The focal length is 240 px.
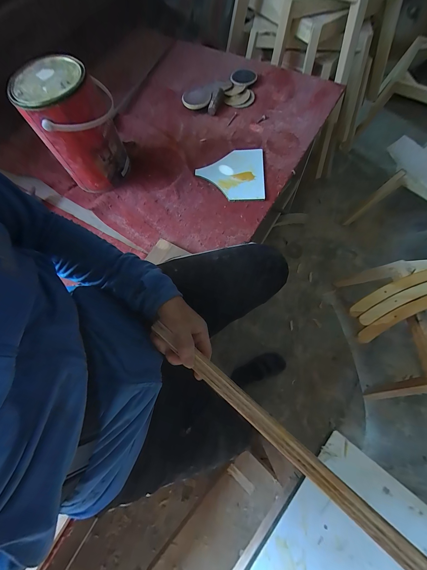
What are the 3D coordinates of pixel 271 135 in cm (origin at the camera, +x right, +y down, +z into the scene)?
(18.0, -46.1, 73.6)

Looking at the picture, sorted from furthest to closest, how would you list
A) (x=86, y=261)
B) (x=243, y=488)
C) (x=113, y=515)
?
(x=113, y=515) > (x=243, y=488) > (x=86, y=261)

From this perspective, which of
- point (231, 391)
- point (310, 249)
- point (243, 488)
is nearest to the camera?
point (231, 391)

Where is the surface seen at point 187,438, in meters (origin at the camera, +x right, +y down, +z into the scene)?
(-0.046, 0.271, 0.424)

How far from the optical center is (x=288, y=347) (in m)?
1.22

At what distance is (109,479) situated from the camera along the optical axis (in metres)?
0.32

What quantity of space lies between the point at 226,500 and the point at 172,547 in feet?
0.66

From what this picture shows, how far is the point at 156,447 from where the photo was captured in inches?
14.80

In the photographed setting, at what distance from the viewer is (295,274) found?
4.391ft

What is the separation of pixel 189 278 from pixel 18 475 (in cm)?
33.1

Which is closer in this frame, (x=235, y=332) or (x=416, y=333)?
(x=416, y=333)

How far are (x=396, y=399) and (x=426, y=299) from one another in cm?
52.5

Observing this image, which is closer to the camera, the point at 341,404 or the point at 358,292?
the point at 341,404

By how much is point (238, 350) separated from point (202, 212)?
778mm

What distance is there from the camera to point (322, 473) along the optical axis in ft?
0.97

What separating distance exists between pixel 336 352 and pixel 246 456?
2.205ft

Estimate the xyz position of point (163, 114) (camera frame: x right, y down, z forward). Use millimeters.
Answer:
(-171, -581, 815)

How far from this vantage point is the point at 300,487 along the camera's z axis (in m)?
0.38

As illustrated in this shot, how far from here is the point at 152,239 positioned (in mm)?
640

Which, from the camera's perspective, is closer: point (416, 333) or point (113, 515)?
point (416, 333)

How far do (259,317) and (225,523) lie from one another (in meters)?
0.81

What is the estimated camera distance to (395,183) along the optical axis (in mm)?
1157

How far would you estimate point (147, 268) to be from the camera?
0.39m
